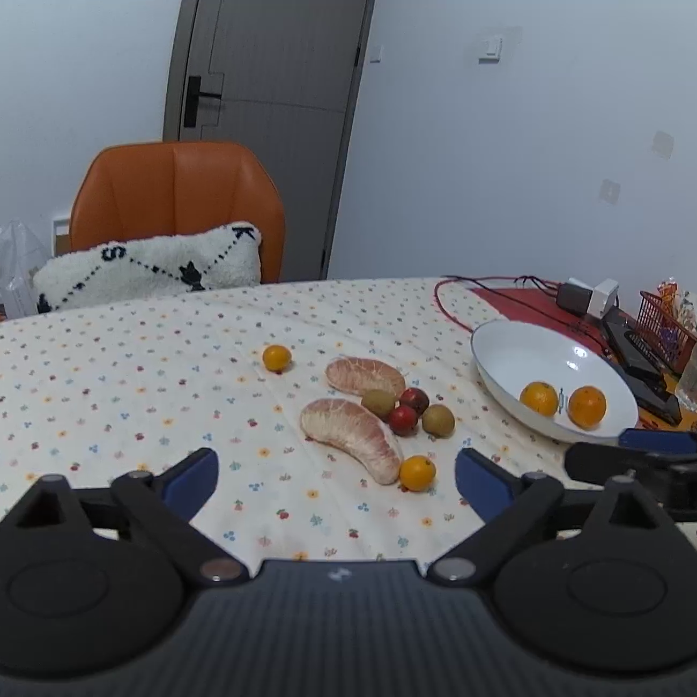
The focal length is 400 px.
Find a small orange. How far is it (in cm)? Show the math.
Position in the image: (416, 470)
Edges: (406, 488), (426, 457)
Span in pixels = sqrt((426 - 406)^2 + (488 - 457)^2) = 37 px
Actual span ≈ 2.5 cm
Distance = focal length * actual span / span in pixels = 400 * 2.5 / 37 = 27.0 cm
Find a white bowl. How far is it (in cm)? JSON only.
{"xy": [514, 354], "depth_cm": 43.8}
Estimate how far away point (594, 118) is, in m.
0.724
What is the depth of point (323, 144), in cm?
173.9
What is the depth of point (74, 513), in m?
0.070
